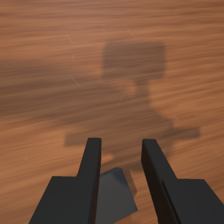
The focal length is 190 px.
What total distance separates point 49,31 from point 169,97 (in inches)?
6.16

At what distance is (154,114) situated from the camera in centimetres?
21.3

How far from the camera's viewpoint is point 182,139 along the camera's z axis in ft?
0.70

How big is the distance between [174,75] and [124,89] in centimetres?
6.7

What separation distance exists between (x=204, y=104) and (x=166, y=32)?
10.3 centimetres

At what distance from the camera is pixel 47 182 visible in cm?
17.3

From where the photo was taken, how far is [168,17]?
0.25 m

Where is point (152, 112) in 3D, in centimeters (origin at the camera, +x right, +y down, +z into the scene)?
(4.6, 0.1, 21.3)

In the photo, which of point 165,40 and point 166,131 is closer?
point 166,131

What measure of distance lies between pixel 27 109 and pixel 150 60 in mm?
150

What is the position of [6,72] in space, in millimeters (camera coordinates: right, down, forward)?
(-107, -40, 190)

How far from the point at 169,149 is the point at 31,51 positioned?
0.18 meters

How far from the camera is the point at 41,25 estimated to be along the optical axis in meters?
0.21

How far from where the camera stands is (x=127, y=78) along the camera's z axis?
21.6 cm

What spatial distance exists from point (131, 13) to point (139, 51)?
0.174 feet

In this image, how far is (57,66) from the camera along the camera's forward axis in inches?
7.96

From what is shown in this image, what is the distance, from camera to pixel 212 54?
0.25 meters

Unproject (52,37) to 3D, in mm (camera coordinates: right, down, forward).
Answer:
(-66, -83, 210)

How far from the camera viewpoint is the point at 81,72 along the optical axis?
206 mm

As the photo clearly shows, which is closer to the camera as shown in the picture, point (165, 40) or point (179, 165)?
point (179, 165)
